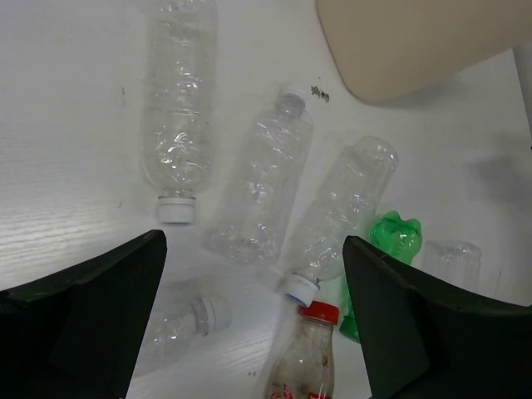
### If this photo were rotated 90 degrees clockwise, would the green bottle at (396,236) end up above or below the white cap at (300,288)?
below

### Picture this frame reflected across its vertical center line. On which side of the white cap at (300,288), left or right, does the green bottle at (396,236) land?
left

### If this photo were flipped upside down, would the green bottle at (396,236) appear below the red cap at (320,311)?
yes

